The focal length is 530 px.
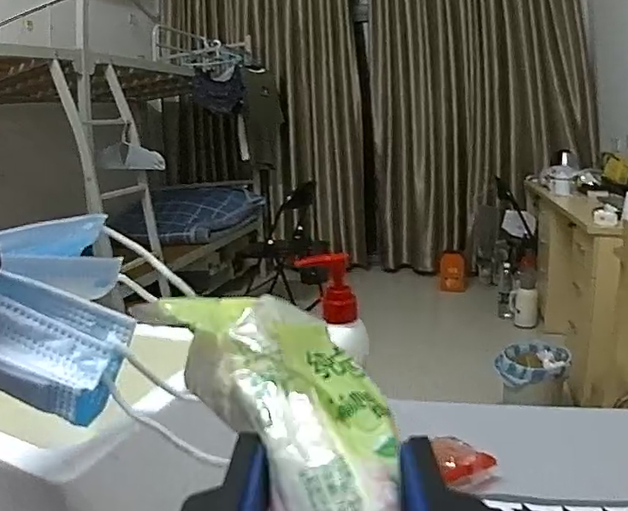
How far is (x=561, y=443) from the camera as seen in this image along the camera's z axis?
0.45 m

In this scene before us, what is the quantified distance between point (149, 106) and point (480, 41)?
2.60m

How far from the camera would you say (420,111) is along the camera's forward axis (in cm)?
367.4

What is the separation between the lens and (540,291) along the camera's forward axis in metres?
2.68

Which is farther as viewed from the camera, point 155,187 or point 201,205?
point 155,187

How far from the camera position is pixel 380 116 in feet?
12.35

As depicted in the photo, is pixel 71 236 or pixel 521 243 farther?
pixel 521 243

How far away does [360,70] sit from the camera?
12.723 feet

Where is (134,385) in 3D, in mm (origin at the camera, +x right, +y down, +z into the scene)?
(-137, 96, 373)

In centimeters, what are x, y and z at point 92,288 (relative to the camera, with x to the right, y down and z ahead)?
(-9.9, 1.3, 22.0)

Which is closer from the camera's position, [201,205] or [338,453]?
[338,453]

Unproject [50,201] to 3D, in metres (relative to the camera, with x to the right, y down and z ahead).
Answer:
(-1.658, -0.375, 3.017)

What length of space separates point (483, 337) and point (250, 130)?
211.8 centimetres

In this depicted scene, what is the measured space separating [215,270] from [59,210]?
1123mm

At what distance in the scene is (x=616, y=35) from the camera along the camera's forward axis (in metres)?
2.66

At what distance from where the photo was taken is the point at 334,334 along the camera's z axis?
0.40 metres

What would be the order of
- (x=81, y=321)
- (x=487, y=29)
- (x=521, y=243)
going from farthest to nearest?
(x=487, y=29)
(x=521, y=243)
(x=81, y=321)

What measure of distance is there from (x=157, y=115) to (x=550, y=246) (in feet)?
10.49

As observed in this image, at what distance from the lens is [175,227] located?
131.32 inches

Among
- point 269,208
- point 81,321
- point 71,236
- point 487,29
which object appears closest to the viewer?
point 81,321

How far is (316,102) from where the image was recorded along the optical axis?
3.88 m

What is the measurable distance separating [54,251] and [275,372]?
135 mm

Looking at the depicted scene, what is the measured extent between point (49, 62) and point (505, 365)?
2061mm
